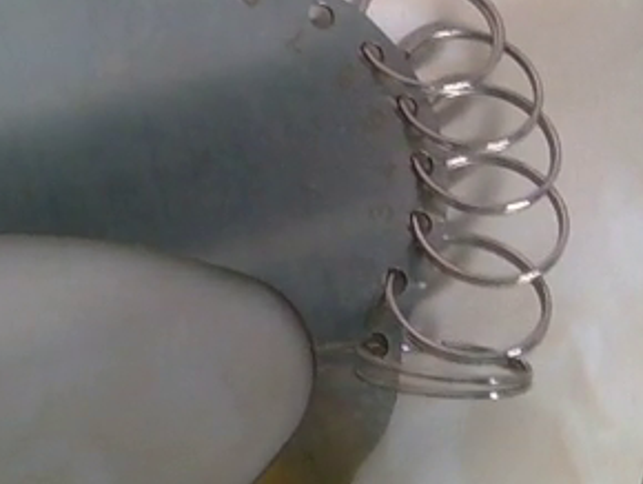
How far back from the lens is the spot at pixel (300,431)? A rough figure will do. Answer in a sentence.
Answer:
That's 12 centimeters.
What distance separates the spot at pixel (54,289) from the camera? A rough figure will do. Tell me briefly.
Answer:
Maybe 11 centimeters.
If I'm looking through this camera, how far away is the spot at pixel (258,207)? A rough figure will do. Tell me briefly.
Answer:
Close to 12 centimeters.
